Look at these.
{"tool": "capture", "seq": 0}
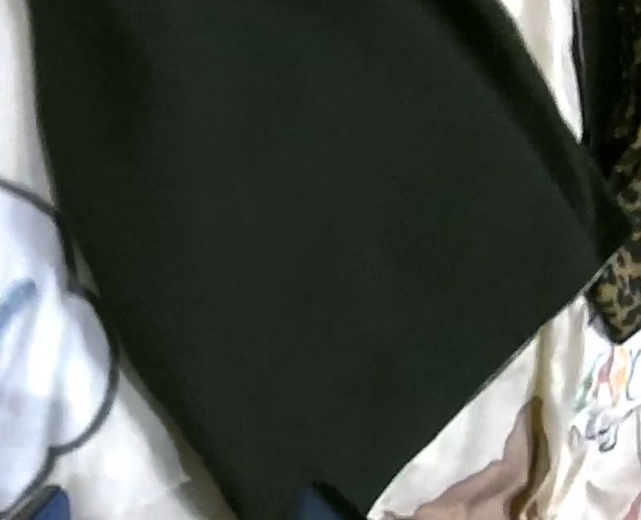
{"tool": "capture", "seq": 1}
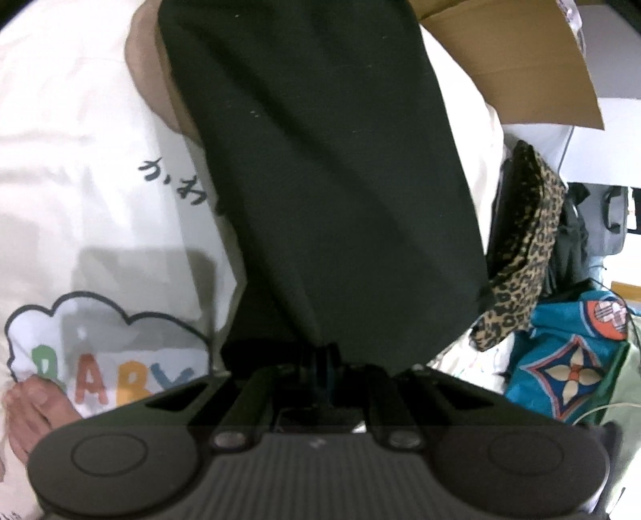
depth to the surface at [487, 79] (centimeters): 27.9
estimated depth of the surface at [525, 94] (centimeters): 25.6
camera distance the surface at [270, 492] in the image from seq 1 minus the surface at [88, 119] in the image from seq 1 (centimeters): -5.9
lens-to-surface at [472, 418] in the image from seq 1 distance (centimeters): 6.4
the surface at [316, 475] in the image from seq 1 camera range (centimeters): 4.9
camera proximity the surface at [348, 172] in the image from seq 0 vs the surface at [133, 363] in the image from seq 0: surface at [133, 363] in the image from seq 0
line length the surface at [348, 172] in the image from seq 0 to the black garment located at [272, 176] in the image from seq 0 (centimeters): 4.2
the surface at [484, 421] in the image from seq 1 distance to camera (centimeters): 6.1
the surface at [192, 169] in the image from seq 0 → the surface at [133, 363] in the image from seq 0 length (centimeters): 7.9
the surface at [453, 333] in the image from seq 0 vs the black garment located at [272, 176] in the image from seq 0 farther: surface at [453, 333] in the image from seq 0
